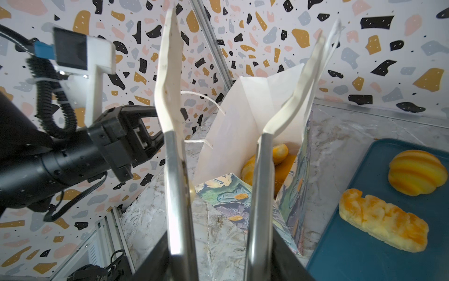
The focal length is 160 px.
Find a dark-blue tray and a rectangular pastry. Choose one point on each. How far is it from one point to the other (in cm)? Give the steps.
Dark-blue tray: pixel (349, 256), depth ≈ 28.4 cm
Rectangular pastry: pixel (393, 225), depth ≈ 25.2 cm
Difference across the image ≈ 8.1 cm
Depth difference = 28.4 − 25.2 = 3.2 cm
Total distance = √(difference across the image² + depth difference²) = √(8.1² + 3.2²) = 8.7 cm
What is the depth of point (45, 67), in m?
0.154
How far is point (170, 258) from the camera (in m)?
0.065
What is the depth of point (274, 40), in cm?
51.3
